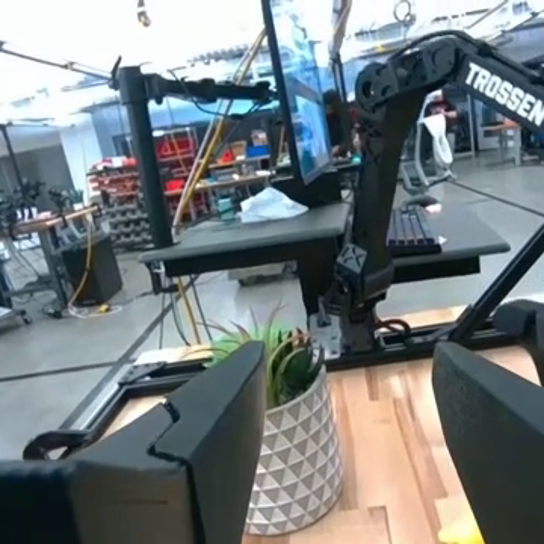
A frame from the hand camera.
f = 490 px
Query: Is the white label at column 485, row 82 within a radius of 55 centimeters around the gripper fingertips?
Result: Yes
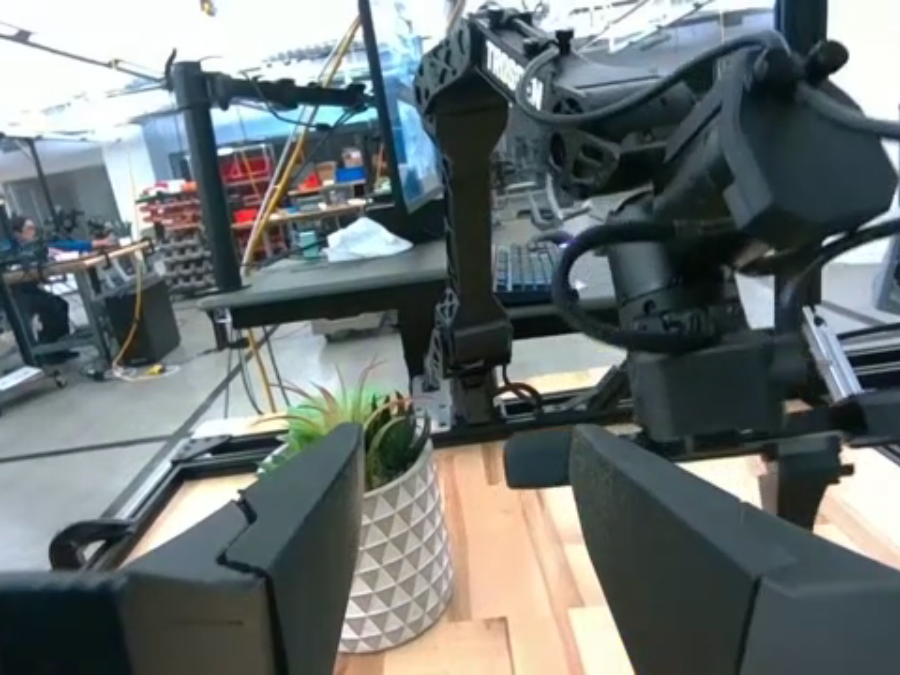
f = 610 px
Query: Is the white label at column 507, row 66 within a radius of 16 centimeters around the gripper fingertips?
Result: No
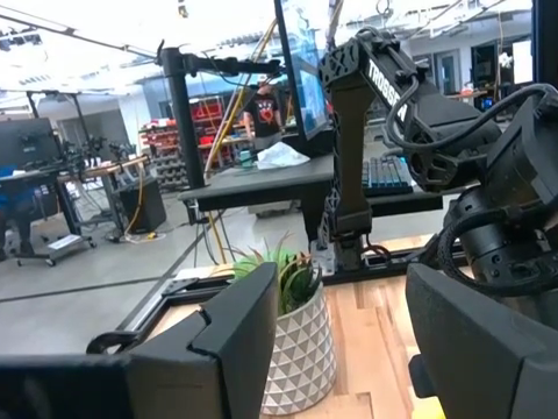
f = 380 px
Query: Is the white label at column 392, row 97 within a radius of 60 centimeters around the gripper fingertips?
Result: Yes
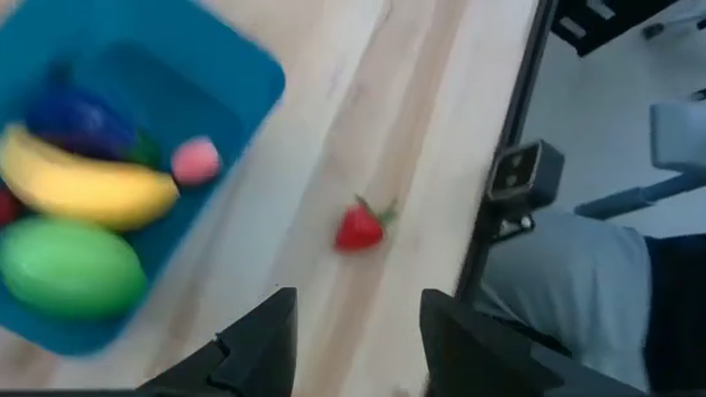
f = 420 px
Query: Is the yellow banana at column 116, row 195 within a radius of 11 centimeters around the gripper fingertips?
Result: No
